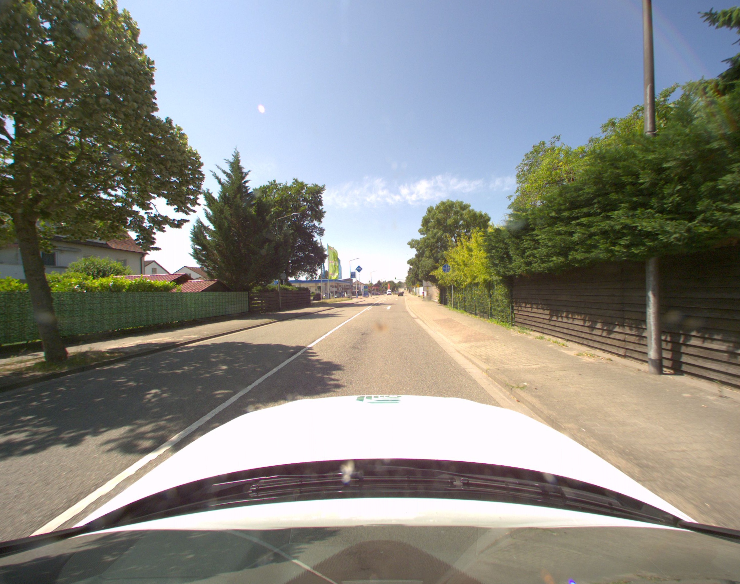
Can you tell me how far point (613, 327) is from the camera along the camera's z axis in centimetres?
554

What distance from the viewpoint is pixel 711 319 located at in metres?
3.81

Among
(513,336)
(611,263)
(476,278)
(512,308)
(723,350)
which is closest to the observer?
(723,350)

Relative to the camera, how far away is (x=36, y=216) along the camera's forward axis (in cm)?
556

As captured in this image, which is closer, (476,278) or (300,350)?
(300,350)

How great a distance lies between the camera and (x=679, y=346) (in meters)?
4.26

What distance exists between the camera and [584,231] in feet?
16.0

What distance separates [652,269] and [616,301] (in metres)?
1.01

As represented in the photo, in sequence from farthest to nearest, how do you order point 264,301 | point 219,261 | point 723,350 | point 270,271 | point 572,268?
point 264,301 → point 270,271 → point 219,261 → point 572,268 → point 723,350

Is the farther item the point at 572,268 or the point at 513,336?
the point at 513,336

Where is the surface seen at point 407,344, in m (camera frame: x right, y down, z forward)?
(0.97, 1.57, 8.20)

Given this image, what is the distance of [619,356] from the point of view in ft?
17.4

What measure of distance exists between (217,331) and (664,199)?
45.1ft

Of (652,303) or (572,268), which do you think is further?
(572,268)

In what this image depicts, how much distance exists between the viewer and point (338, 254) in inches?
1916

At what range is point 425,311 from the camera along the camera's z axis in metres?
19.3

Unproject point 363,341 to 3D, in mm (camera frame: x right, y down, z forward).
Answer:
(-381, 1600, 8753)

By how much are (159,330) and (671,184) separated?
53.5ft

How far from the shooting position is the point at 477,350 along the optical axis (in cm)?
682

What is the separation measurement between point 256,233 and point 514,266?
16.7 metres

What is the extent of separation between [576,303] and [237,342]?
33.1ft

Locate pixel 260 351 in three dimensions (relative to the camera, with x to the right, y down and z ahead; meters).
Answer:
(-3.20, 1.68, 7.71)

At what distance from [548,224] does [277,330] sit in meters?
10.7
